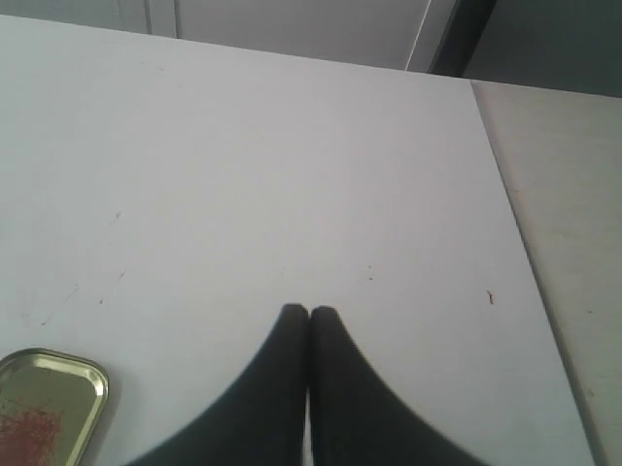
<question>Tell me the distance from the viewpoint to pixel <176, 240>.
[A] 448 millimetres
[B] 715 millimetres</question>
<answer>A</answer>
<question>Pixel <350, 32> and pixel <92, 356>: which is further from the camera?
[A] pixel <92, 356>
[B] pixel <350, 32></question>
<answer>B</answer>
<question>Estimate the distance between the camera and pixel <222, 274>.
[A] 880 millimetres
[B] 431 millimetres
[C] 3678 millimetres
[D] 1799 millimetres</question>
<answer>B</answer>
<question>Let me know whether pixel <421, 366> is farther from the camera than 800 millimetres.
[A] No
[B] Yes</question>
<answer>A</answer>
<question>Which of pixel <114, 436> and pixel <565, 42> is at the greater distance from the camera?
[A] pixel <565, 42>
[B] pixel <114, 436></question>
<answer>A</answer>
<question>I want to know how far pixel <222, 274> is from pixel <421, 366>.
[A] 1287 millimetres
[B] 358 millimetres
[C] 678 millimetres
[D] 188 millimetres</question>
<answer>D</answer>
